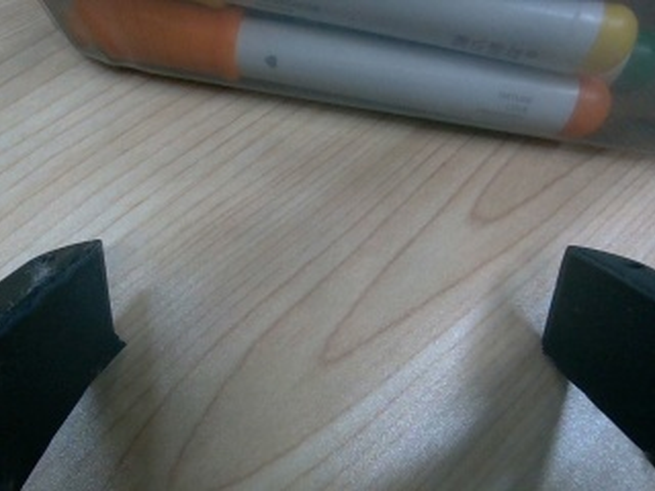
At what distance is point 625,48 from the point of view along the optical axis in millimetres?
110

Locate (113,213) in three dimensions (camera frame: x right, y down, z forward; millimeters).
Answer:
(-53, -8, 105)

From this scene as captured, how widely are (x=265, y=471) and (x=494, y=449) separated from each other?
46 millimetres

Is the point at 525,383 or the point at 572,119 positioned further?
the point at 572,119

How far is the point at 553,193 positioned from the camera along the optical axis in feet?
0.396

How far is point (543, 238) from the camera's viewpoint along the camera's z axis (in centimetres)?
11.4

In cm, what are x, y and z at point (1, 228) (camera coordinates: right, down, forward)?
(-7.9, -0.4, 10.1)

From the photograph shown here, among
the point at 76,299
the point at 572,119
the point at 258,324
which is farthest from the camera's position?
the point at 572,119

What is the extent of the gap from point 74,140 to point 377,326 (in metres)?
0.092

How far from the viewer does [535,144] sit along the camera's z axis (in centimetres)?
12.7

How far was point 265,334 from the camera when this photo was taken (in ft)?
0.319

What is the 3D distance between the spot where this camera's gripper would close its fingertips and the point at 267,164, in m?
0.032

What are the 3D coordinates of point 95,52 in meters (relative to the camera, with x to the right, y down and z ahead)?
(-0.064, -0.054, 0.117)

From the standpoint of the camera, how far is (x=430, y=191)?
0.384ft

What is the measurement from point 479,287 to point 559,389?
0.027 m

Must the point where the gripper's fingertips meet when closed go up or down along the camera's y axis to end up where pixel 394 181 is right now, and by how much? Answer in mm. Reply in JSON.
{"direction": "up", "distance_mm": 24}

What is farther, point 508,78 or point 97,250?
point 508,78

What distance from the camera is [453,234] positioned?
11.2 cm

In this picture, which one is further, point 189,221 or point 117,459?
point 189,221

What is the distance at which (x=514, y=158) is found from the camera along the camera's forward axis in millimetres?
124

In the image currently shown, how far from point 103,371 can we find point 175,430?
0.79 inches

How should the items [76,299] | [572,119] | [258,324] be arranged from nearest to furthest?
1. [76,299]
2. [258,324]
3. [572,119]

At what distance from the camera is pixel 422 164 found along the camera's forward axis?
0.395 feet

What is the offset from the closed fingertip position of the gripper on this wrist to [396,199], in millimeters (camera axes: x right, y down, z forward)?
(18, -19, 1)

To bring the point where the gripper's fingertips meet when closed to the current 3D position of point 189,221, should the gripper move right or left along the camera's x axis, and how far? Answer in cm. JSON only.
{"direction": "left", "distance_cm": 3.3}

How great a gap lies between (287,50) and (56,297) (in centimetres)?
8.1
